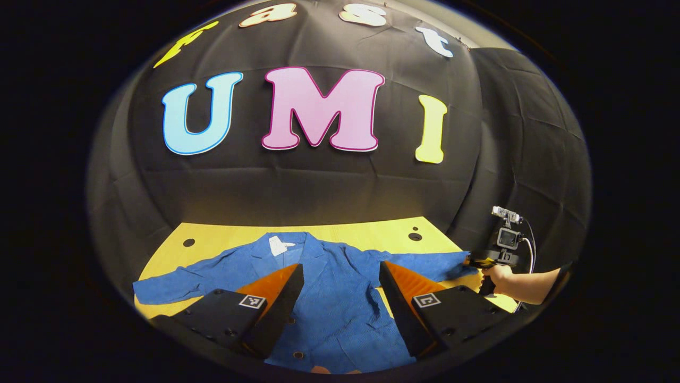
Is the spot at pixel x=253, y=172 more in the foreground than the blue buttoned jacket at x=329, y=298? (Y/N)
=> N.
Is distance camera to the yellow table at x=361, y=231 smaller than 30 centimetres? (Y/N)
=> N.
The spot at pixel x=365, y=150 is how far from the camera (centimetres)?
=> Approx. 52.0 centimetres.
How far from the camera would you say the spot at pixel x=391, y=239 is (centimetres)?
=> Approx. 57.1 centimetres.
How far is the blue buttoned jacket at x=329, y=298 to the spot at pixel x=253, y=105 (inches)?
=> Approx. 24.9 inches.
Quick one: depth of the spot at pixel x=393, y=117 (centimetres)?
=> Approx. 48.5 centimetres.
